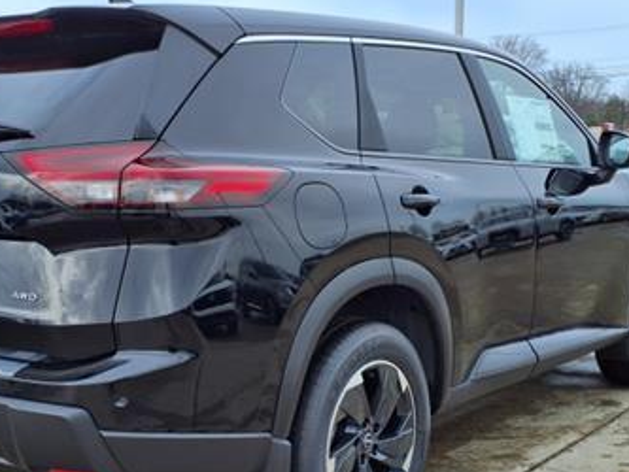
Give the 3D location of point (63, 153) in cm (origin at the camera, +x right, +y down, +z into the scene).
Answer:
(-68, -22, 260)

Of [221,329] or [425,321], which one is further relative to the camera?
[425,321]

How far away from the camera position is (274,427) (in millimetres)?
2786

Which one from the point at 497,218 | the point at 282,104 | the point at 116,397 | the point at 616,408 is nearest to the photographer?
the point at 116,397

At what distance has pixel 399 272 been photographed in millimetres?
3202

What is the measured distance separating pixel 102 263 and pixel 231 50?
786 mm

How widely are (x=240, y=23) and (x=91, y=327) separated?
107 centimetres

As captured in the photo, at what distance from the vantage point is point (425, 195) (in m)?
3.38

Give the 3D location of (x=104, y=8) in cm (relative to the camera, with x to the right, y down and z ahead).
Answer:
(-62, -67, 284)

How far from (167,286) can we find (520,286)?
1875 millimetres

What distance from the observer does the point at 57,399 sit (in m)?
2.53

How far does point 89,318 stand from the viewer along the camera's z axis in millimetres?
2536

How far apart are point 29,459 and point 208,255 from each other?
750 millimetres

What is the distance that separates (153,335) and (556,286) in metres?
2.25

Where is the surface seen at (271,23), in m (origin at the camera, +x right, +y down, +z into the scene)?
(-0.14, -0.68, 3.12)

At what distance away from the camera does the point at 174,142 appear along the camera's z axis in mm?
2657

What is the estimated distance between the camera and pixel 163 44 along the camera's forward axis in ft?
9.17

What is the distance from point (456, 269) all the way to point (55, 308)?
1539 mm

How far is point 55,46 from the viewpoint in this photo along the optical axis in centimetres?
290

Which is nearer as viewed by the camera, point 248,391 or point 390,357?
point 248,391

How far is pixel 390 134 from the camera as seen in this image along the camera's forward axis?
3.44m

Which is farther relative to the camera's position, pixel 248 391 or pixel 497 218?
pixel 497 218

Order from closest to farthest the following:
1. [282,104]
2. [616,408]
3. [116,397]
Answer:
[116,397]
[282,104]
[616,408]
